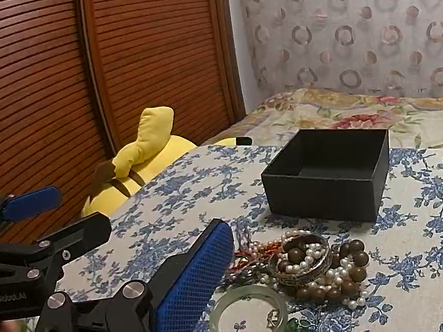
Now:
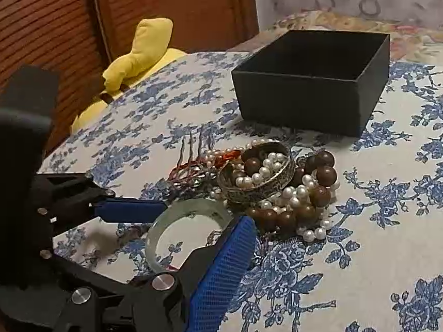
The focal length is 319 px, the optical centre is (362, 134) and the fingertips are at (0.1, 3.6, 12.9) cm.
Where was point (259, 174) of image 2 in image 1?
[305, 262]
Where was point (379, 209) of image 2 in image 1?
[402, 278]
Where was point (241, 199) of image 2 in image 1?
[293, 282]
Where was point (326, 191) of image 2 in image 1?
[363, 270]
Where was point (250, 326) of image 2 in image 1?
out of view
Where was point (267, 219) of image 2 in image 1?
[317, 296]
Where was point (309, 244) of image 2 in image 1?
[353, 311]
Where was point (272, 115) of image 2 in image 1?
[298, 208]
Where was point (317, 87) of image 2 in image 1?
[339, 187]
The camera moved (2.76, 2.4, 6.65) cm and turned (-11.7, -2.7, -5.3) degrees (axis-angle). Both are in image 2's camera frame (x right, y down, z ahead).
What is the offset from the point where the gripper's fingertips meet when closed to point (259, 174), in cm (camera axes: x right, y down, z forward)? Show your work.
In image 1: (305, 262)
Lens distortion: large, but it mostly cancels out here
Corrected for the turn = (305, 262) rotated by (11.7, 2.7, 5.3) degrees = (315, 186)
Parallax in x = 315 - 259 = 56 px
Pixels from centre = 315 - 362 = -47 px
Depth = (focal length × move right - pixels from centre × move ahead) / parallax = (319 × 2.76 - (-47) × 6.65) / 56 = (880.44 - (-312.55)) / 56 = 1192.99 / 56 = 21.3 cm
Right of the camera ≈ -7.1 cm
Down from the camera ≈ 2.8 cm
Offset = (right, down, depth) - fingertips = (-7.1, 2.8, 21.3) - (0.1, 3.6, 12.9) = (-7.2, -0.8, 8.4) cm
Would the fingertips close on that exact spot? no
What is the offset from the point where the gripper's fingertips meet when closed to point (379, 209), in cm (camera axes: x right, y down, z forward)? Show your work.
In image 1: (402, 278)
Lens distortion: too large to triangulate
Depth ≈ 21.8 cm
Right of the camera = (x - centre x) × depth / focal length = (379 - 362) × 21.8 / 319 = 1.2 cm
Down from the camera = (y - centre y) × depth / focal length = (209 - 134) × 21.8 / 319 = 5.1 cm
Offset = (right, down, depth) - fingertips = (1.2, 5.1, 21.8) - (0.1, 3.6, 12.9) = (1.1, 1.5, 8.9) cm
Would the fingertips close on that exact spot? no
